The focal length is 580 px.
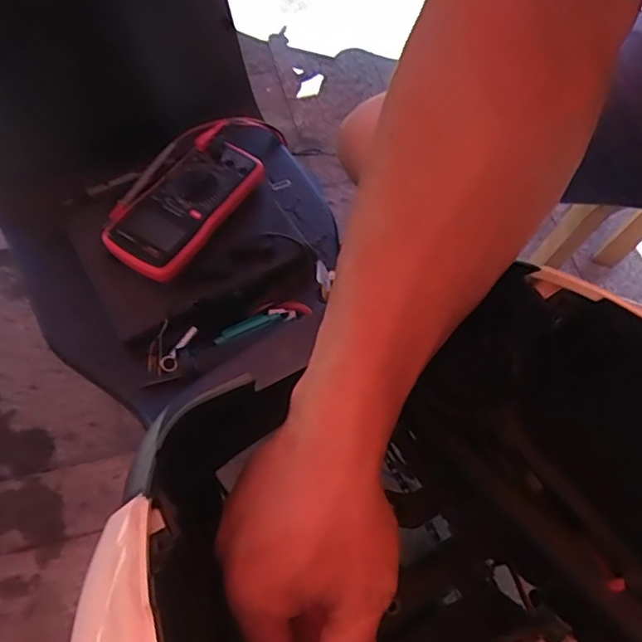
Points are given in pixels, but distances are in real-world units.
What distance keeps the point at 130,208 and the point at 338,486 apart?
47.4 centimetres

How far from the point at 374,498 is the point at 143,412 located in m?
0.386

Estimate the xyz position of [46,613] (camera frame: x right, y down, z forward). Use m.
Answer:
(-0.355, 0.377, 0.747)

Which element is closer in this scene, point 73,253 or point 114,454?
point 73,253

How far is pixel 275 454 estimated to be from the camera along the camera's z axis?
25.2 centimetres

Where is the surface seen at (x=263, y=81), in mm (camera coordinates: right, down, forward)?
(-108, -448, 1082)

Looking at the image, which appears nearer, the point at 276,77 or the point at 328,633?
the point at 328,633

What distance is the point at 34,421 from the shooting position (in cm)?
84.2

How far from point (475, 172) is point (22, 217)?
60.9 cm

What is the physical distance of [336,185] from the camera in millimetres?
1040

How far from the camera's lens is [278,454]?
25.1cm

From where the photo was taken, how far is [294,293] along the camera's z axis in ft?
2.111

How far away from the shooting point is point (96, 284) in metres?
0.666

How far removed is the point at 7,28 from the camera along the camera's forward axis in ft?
1.834

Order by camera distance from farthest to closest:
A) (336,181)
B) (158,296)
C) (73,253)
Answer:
(336,181) > (73,253) > (158,296)

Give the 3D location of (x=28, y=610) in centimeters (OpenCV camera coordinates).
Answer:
(-37.8, 37.3, 74.7)

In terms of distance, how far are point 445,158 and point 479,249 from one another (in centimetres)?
3.9

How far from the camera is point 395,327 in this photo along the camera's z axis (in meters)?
0.228

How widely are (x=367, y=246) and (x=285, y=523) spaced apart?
0.386 ft

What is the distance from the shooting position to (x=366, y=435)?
0.233 meters

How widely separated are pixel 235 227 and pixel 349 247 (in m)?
0.401

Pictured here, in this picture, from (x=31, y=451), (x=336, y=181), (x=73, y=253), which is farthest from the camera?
(x=336, y=181)

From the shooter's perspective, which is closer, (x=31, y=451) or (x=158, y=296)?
(x=158, y=296)
